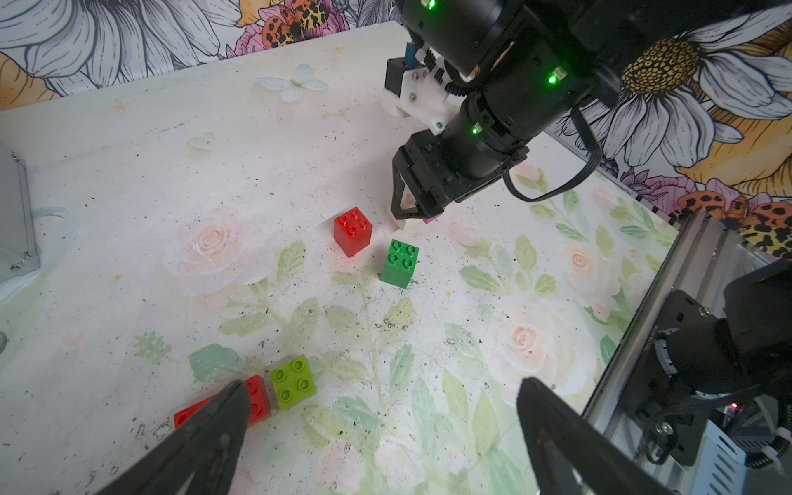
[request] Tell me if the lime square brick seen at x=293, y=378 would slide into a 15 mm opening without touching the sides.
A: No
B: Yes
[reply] A
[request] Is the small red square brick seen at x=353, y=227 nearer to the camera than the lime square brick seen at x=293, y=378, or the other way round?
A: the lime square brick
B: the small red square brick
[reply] A
